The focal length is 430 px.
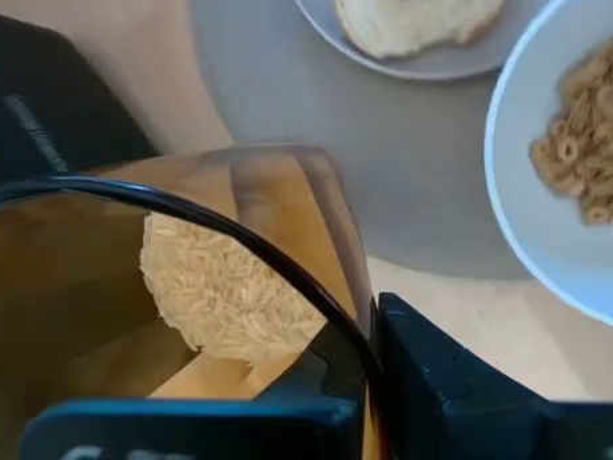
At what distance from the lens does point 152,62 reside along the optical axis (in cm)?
31.1

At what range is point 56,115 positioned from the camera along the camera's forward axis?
0.25 m

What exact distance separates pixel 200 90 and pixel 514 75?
0.676ft

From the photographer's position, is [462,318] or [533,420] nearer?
[533,420]

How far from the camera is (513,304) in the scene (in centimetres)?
25.2

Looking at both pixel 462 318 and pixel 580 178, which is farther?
pixel 462 318

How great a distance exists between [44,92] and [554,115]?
0.28 m

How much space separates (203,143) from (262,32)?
0.08 meters

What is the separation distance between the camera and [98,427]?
0.04 metres

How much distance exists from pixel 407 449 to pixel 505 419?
0.04 metres

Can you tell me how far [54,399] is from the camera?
156 millimetres

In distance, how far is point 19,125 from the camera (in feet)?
0.74

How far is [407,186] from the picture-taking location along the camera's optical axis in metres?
0.26

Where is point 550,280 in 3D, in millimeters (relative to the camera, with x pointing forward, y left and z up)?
(175, -103, -21)

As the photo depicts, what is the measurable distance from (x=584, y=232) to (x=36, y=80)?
12.39 inches

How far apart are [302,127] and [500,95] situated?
0.14 meters

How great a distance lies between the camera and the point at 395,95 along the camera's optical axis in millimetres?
256

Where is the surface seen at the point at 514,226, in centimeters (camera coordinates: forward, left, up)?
(18.0, -8.9, 0.1)

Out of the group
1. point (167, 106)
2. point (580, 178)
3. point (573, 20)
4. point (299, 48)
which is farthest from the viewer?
point (167, 106)

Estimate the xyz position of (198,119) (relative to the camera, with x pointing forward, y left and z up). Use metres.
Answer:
(0.305, 0.075, 0.077)

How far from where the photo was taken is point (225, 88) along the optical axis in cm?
29.3

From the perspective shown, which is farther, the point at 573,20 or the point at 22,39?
the point at 22,39

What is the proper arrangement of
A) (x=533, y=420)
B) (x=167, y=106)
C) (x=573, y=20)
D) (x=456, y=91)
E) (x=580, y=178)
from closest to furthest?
1. (x=533, y=420)
2. (x=573, y=20)
3. (x=580, y=178)
4. (x=456, y=91)
5. (x=167, y=106)
